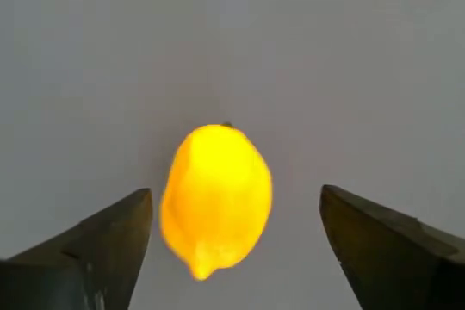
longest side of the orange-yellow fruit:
6.8 centimetres
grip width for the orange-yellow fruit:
4.8 centimetres
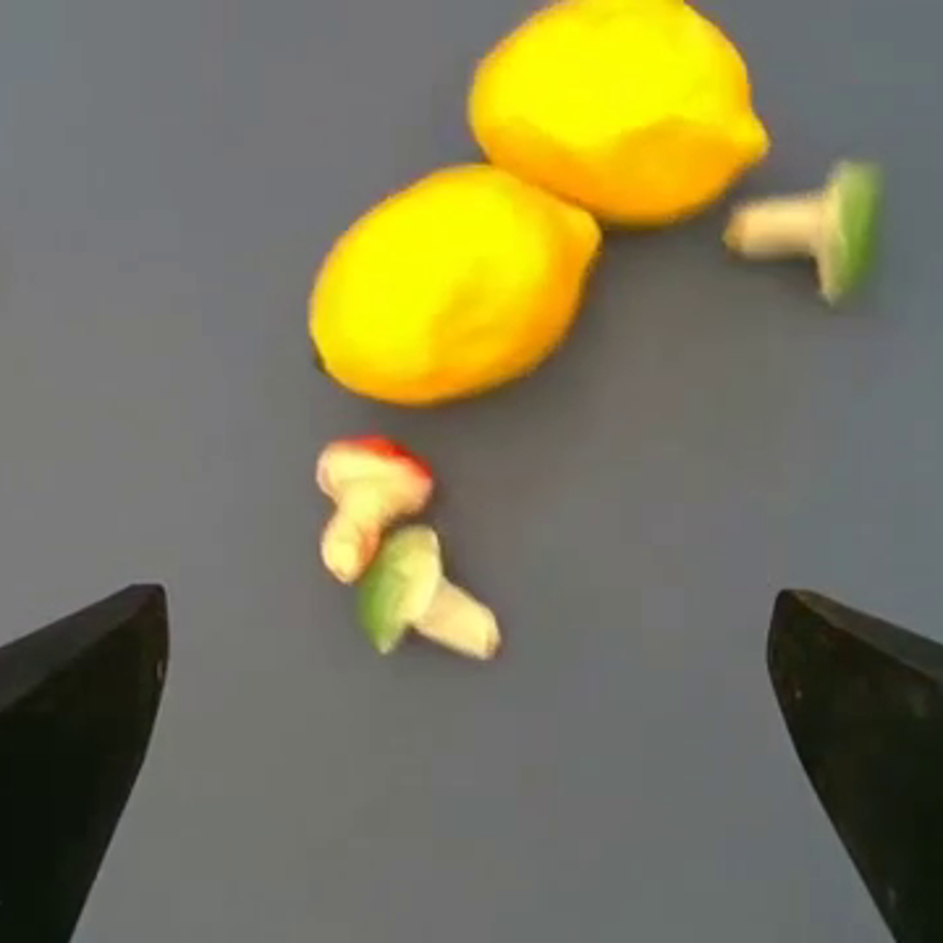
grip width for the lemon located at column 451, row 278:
5.7 centimetres
